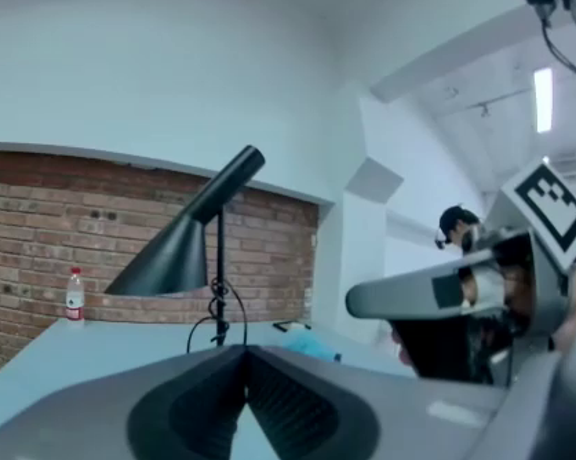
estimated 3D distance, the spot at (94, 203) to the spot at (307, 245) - 107.3 cm
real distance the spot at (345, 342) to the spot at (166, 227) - 84.9 cm
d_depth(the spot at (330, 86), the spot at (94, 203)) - 68.4 cm
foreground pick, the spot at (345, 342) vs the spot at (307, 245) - The spot at (345, 342)
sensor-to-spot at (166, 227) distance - 25.3 cm
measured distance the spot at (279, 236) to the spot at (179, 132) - 67.4 cm
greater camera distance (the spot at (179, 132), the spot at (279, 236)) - The spot at (279, 236)
